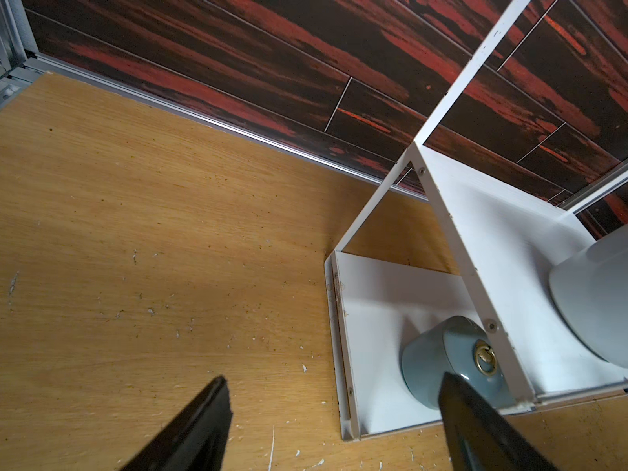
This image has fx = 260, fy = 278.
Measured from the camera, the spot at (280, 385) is 27.3 centimeters away.
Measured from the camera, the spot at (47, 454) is 19.4 centimeters away.
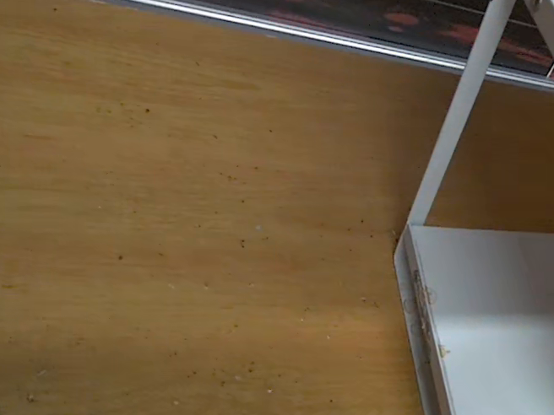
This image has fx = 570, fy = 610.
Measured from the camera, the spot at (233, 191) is 40.0 centimeters away.
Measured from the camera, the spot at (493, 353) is 29.2 centimeters away.
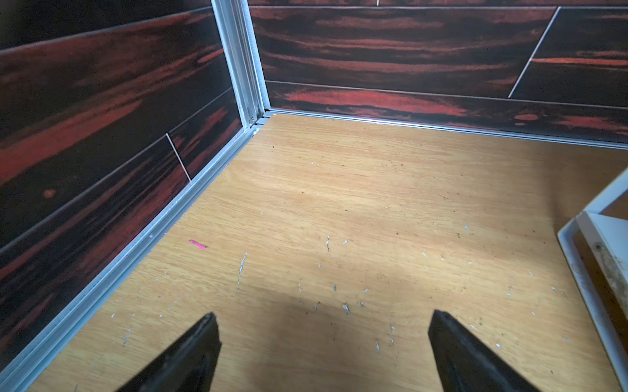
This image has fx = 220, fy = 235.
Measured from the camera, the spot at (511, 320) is 17.2 centimeters away.
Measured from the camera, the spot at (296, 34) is 36.0 centimeters away.
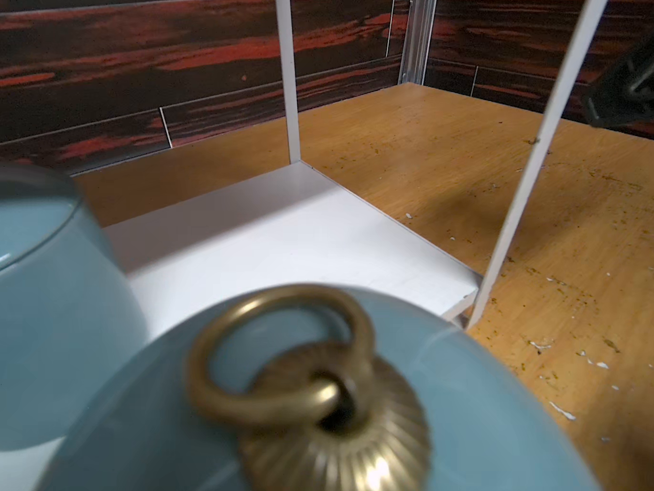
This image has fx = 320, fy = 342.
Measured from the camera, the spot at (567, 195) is 32.9 centimeters away.
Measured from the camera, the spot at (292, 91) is 27.4 centimeters away.
